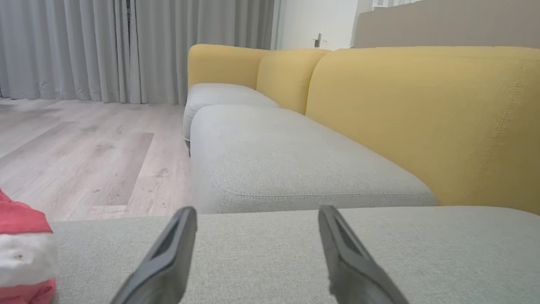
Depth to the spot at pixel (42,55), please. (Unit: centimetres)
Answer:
302.6
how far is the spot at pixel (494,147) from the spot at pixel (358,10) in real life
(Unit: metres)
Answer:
1.410
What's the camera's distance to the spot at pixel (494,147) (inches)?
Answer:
27.6
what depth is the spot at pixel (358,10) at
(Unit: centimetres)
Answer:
186.8
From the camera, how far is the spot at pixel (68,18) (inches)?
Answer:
118.7
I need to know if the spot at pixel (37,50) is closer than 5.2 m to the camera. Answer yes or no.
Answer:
yes
